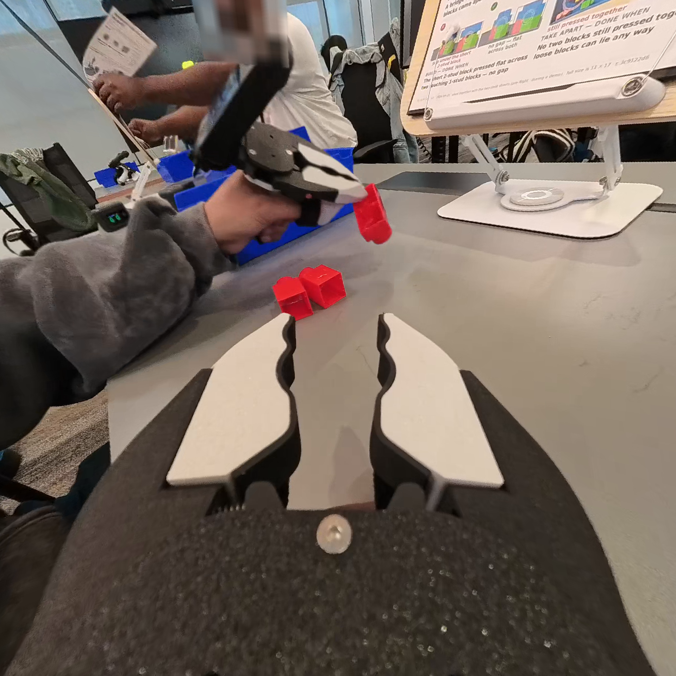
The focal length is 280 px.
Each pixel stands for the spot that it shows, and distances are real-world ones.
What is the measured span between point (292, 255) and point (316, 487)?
36.6 cm

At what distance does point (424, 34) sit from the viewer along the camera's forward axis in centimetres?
36.1

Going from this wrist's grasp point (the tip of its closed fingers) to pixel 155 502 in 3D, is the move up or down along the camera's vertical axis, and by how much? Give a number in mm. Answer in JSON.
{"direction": "down", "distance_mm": 43}

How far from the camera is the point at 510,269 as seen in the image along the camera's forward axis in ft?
0.98

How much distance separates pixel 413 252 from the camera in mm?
376

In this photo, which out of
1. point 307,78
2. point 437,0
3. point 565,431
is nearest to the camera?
point 565,431

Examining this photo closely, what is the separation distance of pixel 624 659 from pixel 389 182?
741mm

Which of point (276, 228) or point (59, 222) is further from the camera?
point (59, 222)

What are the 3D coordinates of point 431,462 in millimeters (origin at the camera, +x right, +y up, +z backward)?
(21, -29, -65)

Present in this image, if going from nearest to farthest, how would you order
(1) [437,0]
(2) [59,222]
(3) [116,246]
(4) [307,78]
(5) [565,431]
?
1. (5) [565,431]
2. (3) [116,246]
3. (1) [437,0]
4. (4) [307,78]
5. (2) [59,222]

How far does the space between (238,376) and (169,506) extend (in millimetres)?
38

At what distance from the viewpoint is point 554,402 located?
18.1 centimetres

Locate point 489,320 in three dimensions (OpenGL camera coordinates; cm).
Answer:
(13.3, 1.5, -24.9)

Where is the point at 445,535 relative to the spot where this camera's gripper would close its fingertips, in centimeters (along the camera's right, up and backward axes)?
(1.9, -4.4, 9.4)

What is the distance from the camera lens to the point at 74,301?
27.8 cm

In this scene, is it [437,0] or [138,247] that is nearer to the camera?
[138,247]

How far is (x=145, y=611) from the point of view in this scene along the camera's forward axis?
4.1 cm

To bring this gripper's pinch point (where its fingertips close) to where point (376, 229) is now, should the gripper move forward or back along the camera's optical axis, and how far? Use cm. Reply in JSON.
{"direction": "forward", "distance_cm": 18.1}

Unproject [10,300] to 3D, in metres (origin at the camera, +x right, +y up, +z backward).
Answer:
(-0.314, 0.036, -0.272)

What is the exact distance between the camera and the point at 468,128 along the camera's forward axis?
32.9cm

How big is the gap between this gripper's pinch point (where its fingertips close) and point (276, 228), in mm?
248

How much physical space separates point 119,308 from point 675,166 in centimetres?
72.7

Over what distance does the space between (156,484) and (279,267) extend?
0.40m

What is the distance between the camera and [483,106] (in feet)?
0.96

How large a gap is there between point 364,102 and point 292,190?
1.54 metres

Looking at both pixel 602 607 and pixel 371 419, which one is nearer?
pixel 602 607

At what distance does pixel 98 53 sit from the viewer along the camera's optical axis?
105.3 centimetres
